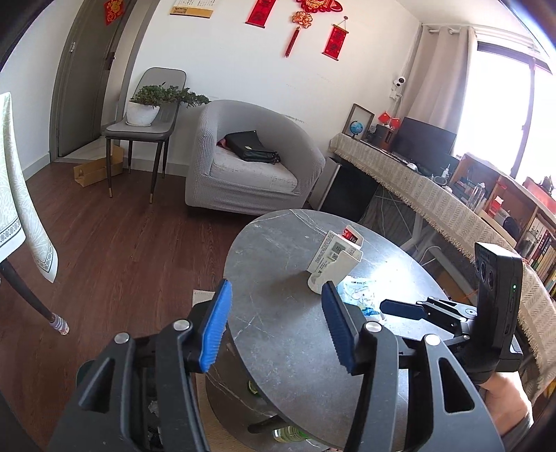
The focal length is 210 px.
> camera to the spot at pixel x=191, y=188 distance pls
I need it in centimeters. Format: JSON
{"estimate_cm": 102.1}
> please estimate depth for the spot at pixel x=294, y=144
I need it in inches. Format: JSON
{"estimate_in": 48.4}
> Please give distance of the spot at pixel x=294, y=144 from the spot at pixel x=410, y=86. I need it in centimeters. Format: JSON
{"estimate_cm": 137.7}
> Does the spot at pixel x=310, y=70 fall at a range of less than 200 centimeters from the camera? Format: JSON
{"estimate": true}
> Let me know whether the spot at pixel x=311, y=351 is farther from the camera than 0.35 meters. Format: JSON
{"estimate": false}
